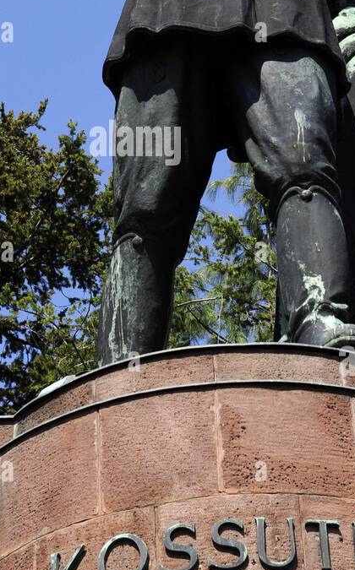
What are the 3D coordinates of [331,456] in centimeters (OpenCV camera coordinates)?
(50, 56, 567)

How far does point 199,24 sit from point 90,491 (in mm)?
2104

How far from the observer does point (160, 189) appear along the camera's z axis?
6842 mm

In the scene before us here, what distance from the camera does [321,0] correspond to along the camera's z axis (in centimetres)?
716

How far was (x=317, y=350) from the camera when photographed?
5.99 metres

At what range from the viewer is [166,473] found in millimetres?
5621

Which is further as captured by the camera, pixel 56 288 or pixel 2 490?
pixel 56 288

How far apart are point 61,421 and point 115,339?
0.83 m

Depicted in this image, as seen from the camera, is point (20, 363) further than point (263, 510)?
Yes

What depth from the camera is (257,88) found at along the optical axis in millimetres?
6885

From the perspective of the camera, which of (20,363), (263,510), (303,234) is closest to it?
(263,510)

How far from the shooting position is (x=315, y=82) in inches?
271

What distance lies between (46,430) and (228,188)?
53.8 feet

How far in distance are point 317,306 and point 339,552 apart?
3.94 ft

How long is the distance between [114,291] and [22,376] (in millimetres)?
12864

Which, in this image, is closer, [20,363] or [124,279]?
[124,279]

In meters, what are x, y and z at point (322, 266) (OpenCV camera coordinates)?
(0.54, -0.07, 6.48)

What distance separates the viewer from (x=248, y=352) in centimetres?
592

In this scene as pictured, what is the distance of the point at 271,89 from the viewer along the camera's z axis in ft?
22.5

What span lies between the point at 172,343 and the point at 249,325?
1.01 m

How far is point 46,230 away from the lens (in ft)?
67.7

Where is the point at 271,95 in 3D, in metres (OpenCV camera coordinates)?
(0.37, -0.75, 6.83)

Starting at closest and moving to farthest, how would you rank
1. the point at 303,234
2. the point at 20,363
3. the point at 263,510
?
the point at 263,510 → the point at 303,234 → the point at 20,363
